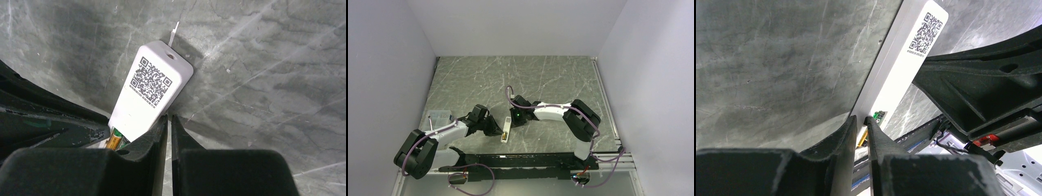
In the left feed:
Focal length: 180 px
[request] Say whether the arm needs to shift left or right to align with the QR label @ [148, 86].
[reply] Left, no doubt.
[request] Say whether the arm needs to shift left or right to align with the orange-gold battery @ [113, 141].
[reply] Left, no doubt.
[request] What's the camera's distance to the QR label @ [148, 86] in mm?
[reply] Estimated at 120 mm.
